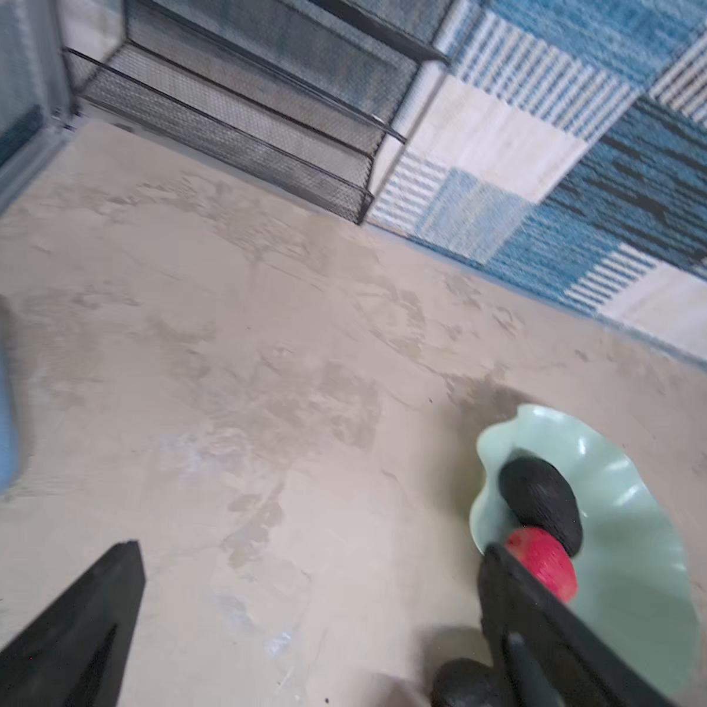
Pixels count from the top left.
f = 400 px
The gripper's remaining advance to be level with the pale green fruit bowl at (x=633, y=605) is 16.0 cm.
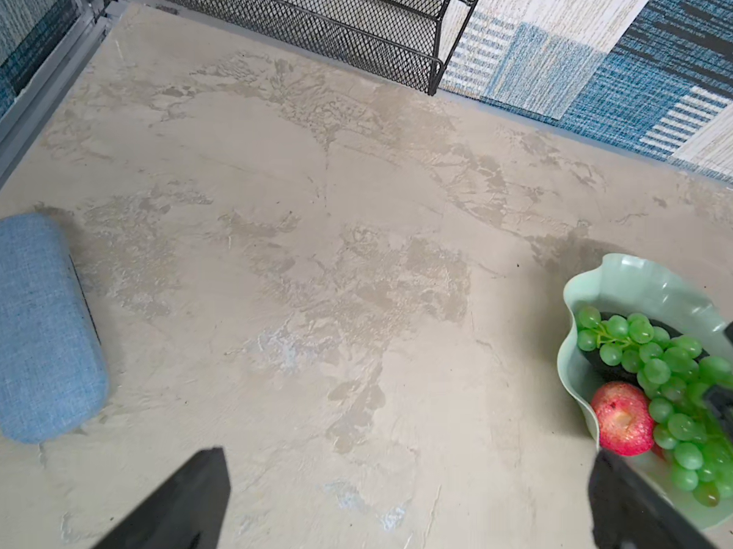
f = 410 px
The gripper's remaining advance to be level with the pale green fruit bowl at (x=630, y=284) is 31.2 cm.
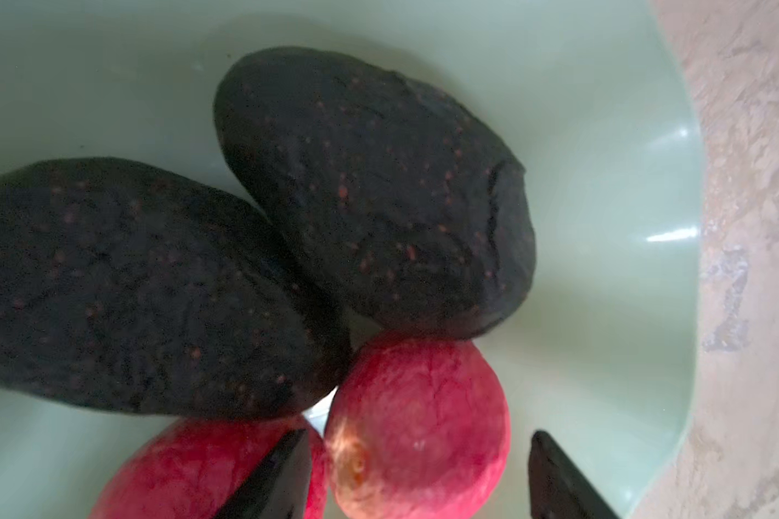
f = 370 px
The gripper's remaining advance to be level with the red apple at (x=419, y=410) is 0.5 cm.
